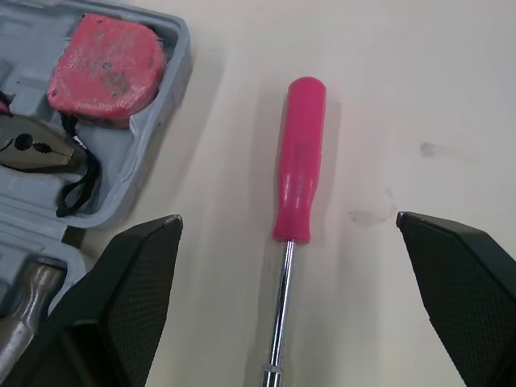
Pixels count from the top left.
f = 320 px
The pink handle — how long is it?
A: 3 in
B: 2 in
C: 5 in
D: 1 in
A

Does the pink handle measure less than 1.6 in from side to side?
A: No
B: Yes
B

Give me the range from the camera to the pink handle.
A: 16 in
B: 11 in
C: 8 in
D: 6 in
D

